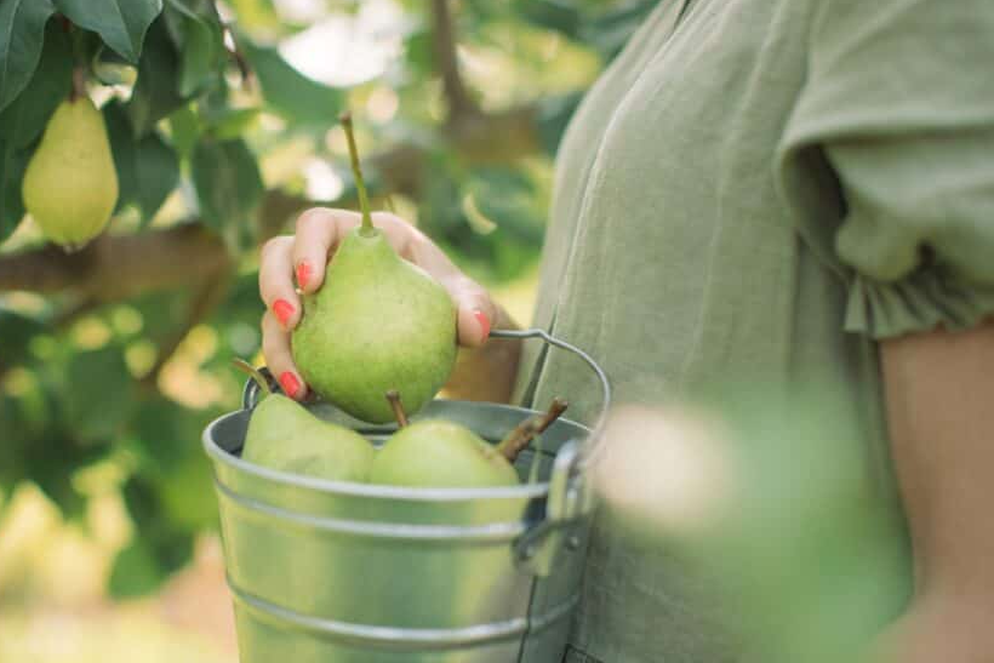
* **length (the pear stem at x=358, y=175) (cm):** 5.9
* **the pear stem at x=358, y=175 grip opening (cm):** 0.4
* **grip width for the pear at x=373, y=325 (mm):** 75
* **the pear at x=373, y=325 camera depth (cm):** 76.7
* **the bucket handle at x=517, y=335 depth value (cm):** 78.7
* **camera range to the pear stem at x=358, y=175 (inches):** 30.5
